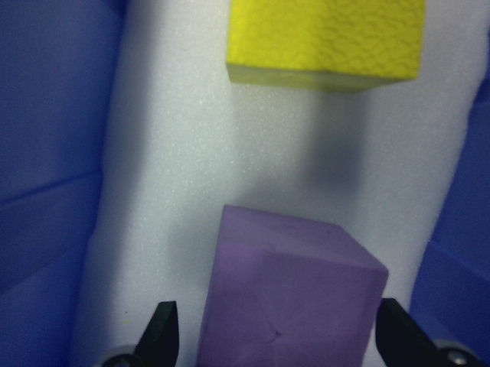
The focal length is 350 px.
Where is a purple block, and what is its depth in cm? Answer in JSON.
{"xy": [287, 294], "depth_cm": 11.8}
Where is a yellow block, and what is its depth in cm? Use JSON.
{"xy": [325, 39], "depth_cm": 10.5}
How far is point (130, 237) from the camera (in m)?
0.173
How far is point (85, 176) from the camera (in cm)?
15.4
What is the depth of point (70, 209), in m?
0.147
